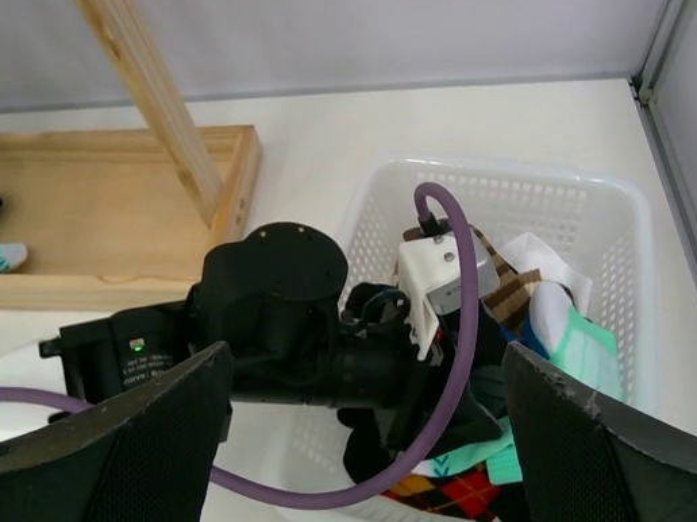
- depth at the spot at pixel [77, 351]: 27.4 centimetres
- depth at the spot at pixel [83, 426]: 8.8 centimetres
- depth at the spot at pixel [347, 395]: 31.1 centimetres
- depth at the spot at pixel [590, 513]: 8.5 centimetres
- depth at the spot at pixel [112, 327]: 28.5 centimetres
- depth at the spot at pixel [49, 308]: 60.2 centimetres
